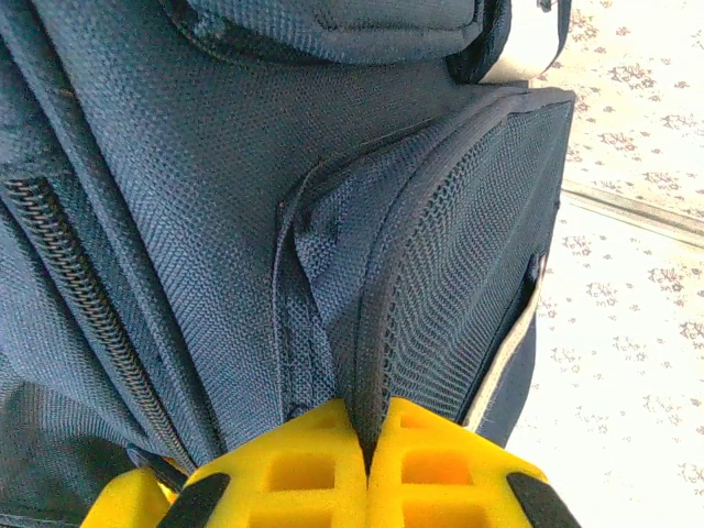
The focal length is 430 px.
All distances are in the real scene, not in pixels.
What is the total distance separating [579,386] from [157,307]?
64.2 cm

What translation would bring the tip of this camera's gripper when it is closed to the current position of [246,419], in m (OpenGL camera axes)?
(-0.029, -0.004, -0.014)

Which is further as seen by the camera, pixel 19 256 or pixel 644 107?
pixel 644 107

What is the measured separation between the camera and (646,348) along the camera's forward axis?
591 millimetres

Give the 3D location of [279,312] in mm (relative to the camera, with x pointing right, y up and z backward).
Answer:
(-16, -10, -92)

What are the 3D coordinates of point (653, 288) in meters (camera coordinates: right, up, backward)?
(0.428, -0.035, -0.616)

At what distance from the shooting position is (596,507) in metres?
0.545

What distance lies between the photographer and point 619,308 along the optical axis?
62.1 centimetres

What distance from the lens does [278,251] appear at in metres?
0.089

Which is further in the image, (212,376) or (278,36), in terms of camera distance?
(212,376)

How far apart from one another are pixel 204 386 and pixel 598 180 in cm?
69.7

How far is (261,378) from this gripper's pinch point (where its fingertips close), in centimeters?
2.6

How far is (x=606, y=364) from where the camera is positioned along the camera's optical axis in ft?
1.970

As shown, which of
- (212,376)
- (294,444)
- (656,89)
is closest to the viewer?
(294,444)

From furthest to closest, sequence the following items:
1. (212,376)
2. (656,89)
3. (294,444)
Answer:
(656,89) > (212,376) > (294,444)

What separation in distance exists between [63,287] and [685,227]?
0.750 meters

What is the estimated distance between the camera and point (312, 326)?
91mm

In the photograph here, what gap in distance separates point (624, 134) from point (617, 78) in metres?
0.092

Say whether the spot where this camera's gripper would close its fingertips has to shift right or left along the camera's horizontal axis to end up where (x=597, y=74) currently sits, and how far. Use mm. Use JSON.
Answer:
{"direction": "right", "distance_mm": 270}

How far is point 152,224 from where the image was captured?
80 mm

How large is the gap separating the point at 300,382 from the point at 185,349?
28mm

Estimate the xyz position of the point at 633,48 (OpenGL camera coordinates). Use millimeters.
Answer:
(279, 218, -432)

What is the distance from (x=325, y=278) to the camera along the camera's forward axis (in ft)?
0.282

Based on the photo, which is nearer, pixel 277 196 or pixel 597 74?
pixel 277 196

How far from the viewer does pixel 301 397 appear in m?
0.099

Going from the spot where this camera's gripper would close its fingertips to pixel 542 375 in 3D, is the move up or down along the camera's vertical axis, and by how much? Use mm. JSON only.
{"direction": "down", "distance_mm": 126}

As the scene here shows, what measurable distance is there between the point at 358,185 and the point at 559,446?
2.046 feet
